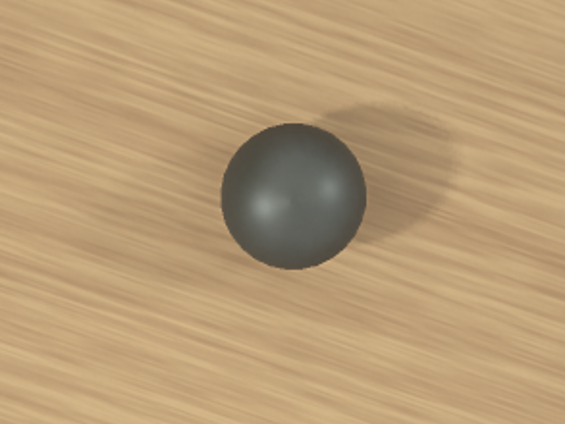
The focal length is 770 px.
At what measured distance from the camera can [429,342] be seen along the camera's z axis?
9.31 inches

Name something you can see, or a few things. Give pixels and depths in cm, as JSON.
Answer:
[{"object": "ball", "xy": [294, 195], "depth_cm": 19.3}]

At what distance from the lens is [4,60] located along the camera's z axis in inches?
9.07

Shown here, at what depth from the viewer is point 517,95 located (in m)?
0.231

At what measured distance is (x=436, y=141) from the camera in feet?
0.761

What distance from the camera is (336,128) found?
23.2 centimetres
